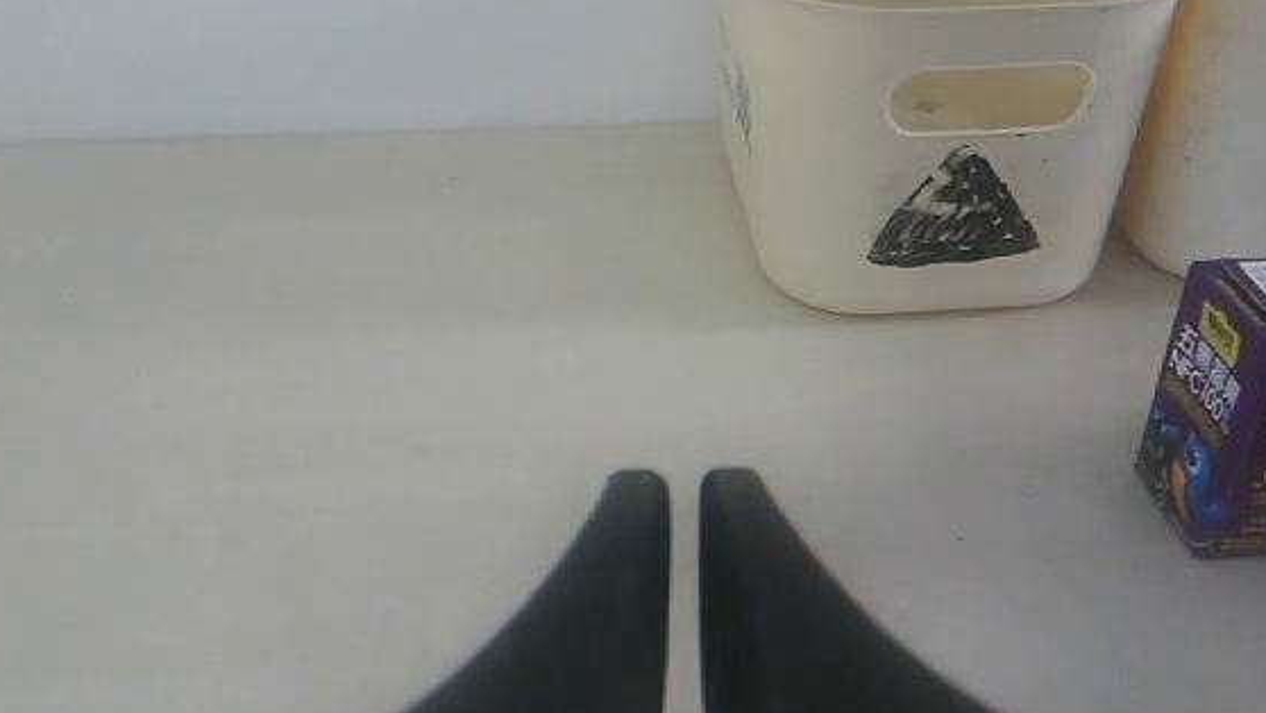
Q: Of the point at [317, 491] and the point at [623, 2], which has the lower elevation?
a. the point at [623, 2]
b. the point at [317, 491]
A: b. the point at [317, 491]
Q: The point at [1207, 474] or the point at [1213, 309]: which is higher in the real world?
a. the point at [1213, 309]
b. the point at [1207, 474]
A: a. the point at [1213, 309]
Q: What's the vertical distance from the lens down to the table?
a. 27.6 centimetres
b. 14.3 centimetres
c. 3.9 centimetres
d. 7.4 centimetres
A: a. 27.6 centimetres
